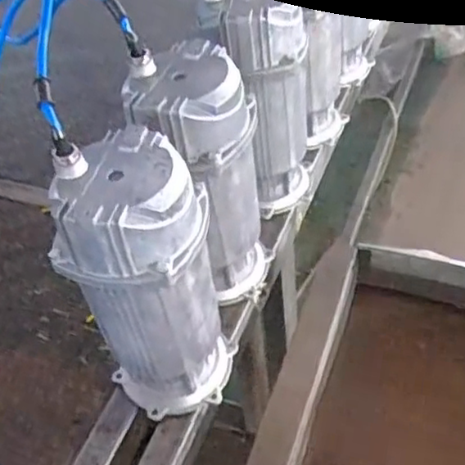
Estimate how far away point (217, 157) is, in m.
0.66
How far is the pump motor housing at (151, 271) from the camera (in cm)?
63.2
